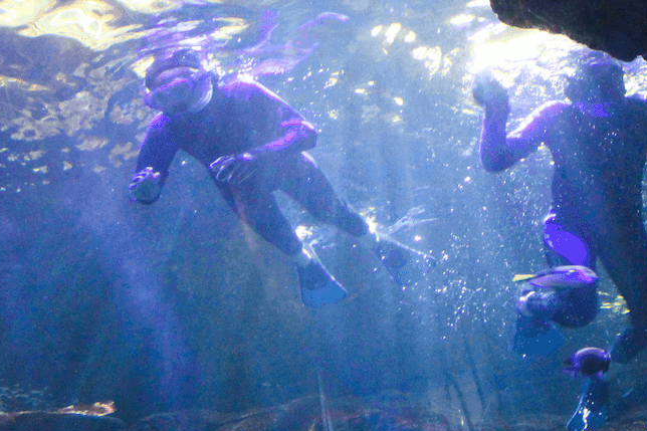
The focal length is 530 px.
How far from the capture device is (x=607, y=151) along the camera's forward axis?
7042mm

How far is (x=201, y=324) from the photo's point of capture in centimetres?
1239

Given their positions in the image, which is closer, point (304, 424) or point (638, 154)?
point (638, 154)

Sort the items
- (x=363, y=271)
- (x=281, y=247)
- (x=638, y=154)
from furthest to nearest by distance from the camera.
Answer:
(x=363, y=271) → (x=281, y=247) → (x=638, y=154)

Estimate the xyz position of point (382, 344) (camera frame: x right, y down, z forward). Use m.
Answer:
(1.58, 3.50, 15.23)

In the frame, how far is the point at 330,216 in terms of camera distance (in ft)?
28.5

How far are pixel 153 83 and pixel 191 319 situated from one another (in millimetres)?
6599

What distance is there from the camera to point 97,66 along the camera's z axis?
1025cm

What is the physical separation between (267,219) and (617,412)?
23.3ft

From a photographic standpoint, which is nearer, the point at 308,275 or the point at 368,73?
the point at 308,275

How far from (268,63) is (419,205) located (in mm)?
8789

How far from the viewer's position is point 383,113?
49.1 ft

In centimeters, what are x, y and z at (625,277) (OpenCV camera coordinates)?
(386, 76, 714)

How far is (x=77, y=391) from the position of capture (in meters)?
12.8

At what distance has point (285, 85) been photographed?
1350cm

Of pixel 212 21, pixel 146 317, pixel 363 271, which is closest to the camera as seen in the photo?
pixel 212 21

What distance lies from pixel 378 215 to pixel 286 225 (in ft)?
36.9

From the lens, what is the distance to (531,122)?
7.25 meters

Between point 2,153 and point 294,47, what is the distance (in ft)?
21.7

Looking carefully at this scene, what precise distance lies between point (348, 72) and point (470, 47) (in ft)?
10.4

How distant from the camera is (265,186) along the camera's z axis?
8.06 metres

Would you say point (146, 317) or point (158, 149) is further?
point (146, 317)

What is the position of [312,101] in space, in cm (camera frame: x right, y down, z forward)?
(-31, -312, 1422)
